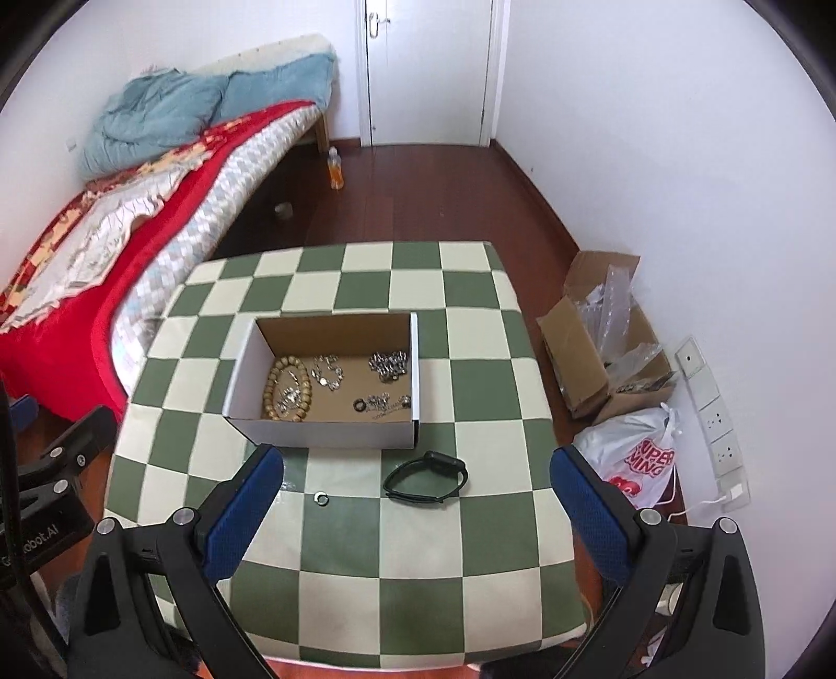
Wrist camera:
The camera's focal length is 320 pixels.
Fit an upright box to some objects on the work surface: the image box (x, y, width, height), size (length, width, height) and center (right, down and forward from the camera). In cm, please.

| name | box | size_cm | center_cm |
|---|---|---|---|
| black bracelet | [382, 451, 86, 53] | [7.4, 4.3, 3.2] | [0.6, 12.9, 27.8] |

